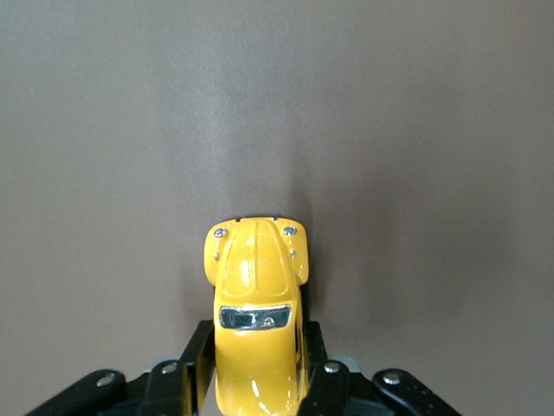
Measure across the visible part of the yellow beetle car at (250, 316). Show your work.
Real size ≈ 3.6 cm
Edges: (214, 316), (302, 316)
Size in the image = 302 - 214 = 88 px
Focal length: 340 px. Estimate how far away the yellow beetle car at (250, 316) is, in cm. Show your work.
Distance = focal length × real size / size in the image = 340 × 3.6 / 88 = 13.9 cm
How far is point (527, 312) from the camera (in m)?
0.160
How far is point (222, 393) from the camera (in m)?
0.130
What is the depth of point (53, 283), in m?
0.173
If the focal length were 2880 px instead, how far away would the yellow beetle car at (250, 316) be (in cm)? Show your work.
Distance = focal length × real size / size in the image = 2880 × 3.6 / 88 = 117.8 cm
